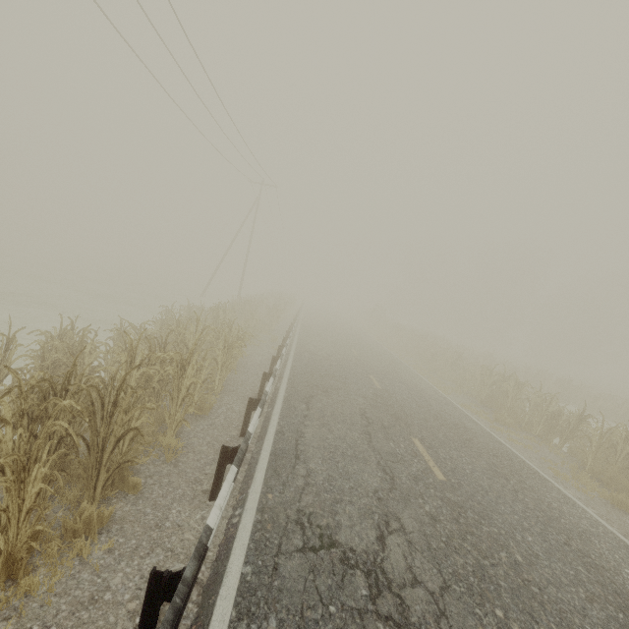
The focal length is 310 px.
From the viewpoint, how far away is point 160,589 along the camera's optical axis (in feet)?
8.34

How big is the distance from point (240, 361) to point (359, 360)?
7.06m

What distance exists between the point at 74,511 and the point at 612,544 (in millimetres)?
8895

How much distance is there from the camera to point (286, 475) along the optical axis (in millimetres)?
5438

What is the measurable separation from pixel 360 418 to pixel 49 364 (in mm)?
7272

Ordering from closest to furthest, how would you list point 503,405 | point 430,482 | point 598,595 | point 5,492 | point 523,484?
point 5,492, point 598,595, point 430,482, point 523,484, point 503,405

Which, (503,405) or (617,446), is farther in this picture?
(503,405)

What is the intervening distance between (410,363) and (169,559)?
20240 millimetres

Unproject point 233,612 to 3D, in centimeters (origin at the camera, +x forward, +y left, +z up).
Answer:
(308, 79, -292)

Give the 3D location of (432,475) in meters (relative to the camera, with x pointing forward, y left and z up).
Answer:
(6.52, -2.46, -3.33)

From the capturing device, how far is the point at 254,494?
480 centimetres

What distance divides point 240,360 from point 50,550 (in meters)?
9.00

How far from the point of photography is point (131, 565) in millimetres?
3449

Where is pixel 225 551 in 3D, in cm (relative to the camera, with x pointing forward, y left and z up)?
(378, 107, -285)

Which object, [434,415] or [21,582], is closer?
[21,582]

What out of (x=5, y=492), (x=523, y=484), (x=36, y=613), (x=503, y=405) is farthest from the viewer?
(x=503, y=405)

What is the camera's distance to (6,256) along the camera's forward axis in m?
27.4

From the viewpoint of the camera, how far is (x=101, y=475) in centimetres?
405

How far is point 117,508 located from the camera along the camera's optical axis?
4.13m

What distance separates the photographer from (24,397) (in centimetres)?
326

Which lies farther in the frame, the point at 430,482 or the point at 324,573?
the point at 430,482

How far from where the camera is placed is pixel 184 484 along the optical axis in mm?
4879
